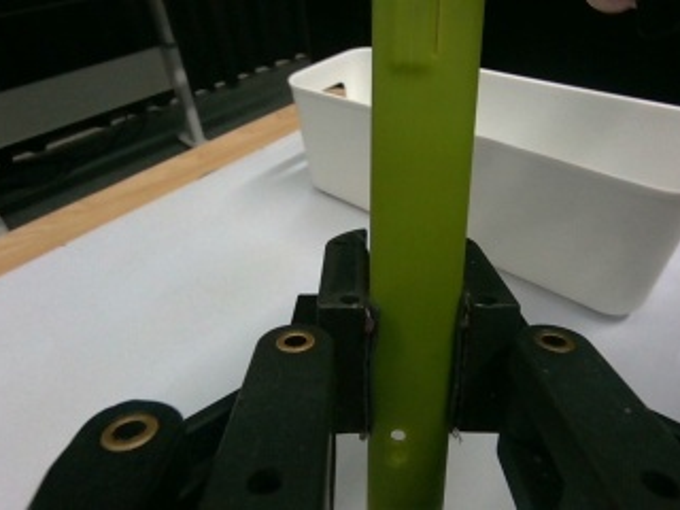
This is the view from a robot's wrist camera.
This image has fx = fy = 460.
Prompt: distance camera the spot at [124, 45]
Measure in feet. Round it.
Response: 6

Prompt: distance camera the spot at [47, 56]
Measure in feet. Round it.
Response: 5

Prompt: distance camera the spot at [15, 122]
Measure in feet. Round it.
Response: 5

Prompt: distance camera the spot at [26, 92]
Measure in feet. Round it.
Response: 5

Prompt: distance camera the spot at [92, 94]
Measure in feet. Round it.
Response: 5

